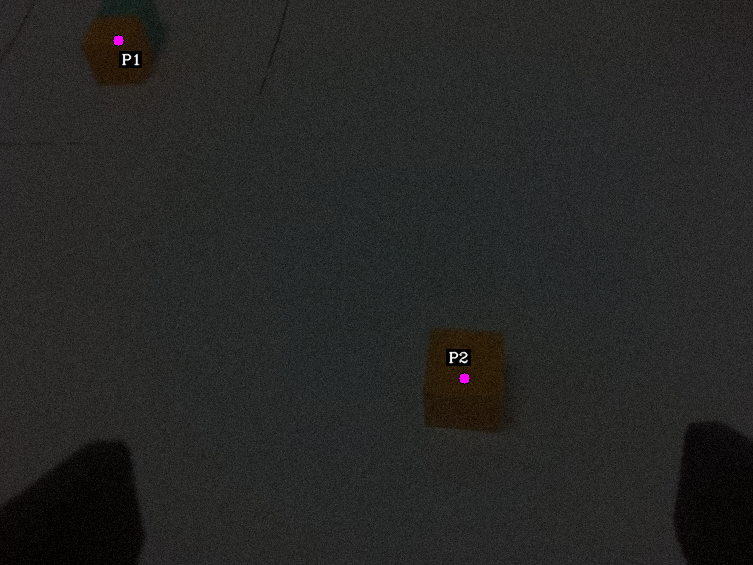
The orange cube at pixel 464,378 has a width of 1.6 in.
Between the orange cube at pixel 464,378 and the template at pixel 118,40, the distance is 16.1 in.
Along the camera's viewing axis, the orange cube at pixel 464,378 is 14.3 in out.
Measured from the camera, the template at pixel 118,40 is 22.6 in away.
